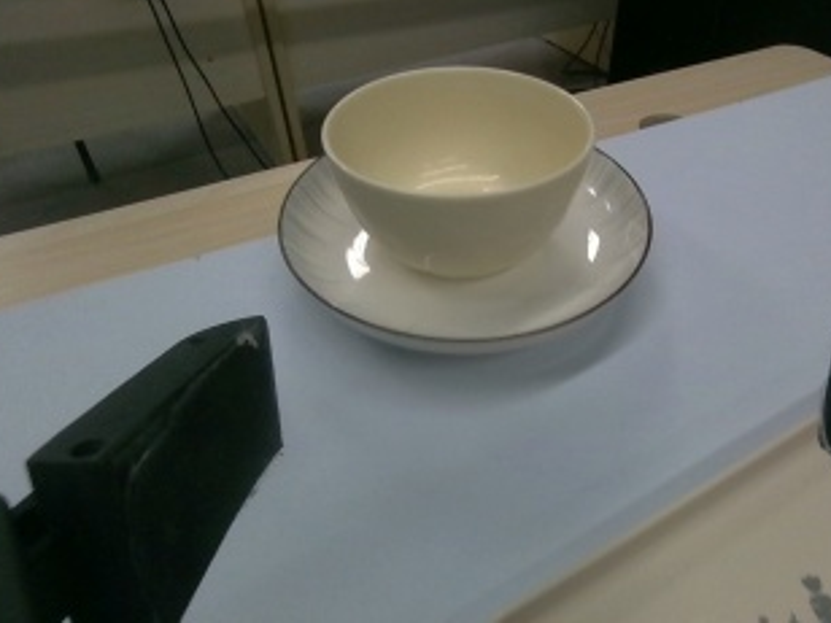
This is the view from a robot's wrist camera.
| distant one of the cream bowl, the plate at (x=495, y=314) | cream bowl |
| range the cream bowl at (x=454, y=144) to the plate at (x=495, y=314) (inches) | 4.1 |
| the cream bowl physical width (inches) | 4.0 |
